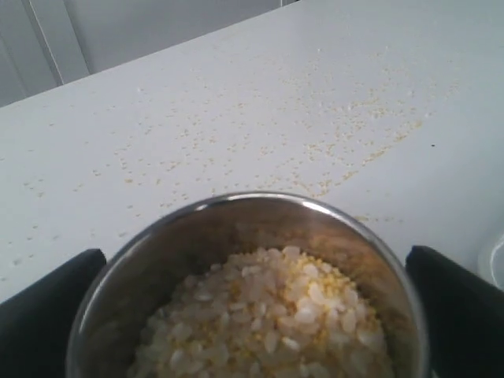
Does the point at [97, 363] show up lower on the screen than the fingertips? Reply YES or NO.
YES
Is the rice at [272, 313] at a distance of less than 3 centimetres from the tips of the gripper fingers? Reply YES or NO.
YES
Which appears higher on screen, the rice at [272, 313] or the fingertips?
the fingertips
